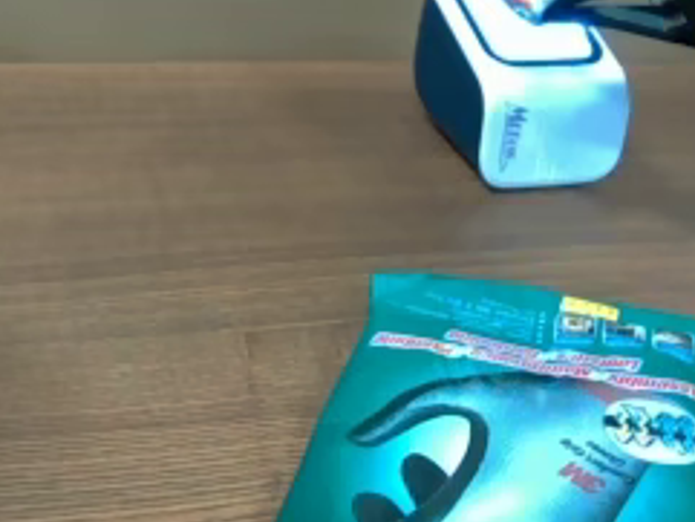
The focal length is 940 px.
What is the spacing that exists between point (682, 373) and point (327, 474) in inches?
5.27

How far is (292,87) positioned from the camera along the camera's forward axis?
58.6 centimetres

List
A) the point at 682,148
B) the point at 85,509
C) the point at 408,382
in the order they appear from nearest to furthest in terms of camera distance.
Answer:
the point at 85,509 < the point at 408,382 < the point at 682,148

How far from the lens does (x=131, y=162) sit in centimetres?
48.3

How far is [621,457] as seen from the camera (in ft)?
1.01

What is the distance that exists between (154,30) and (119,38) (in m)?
0.02

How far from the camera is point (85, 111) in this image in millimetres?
526

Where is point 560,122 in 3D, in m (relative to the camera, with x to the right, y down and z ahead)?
(0.109, -0.072, 0.495)

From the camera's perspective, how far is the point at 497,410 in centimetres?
32.5

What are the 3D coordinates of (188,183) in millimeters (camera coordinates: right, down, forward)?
(-82, -40, 474)

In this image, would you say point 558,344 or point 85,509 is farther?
point 558,344

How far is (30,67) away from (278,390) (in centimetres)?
31.8

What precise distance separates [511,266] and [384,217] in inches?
2.63

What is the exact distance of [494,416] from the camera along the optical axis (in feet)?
1.06

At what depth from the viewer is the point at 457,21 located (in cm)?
50.7

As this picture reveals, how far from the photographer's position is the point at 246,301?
0.40 metres

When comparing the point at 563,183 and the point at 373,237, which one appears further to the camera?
the point at 563,183

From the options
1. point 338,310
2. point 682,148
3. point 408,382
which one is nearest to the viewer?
point 408,382

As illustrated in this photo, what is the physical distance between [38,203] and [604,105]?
293mm

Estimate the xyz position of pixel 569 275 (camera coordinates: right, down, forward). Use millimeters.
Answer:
(102, 6, 451)

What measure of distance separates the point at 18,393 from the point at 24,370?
13mm

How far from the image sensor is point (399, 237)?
0.46 metres
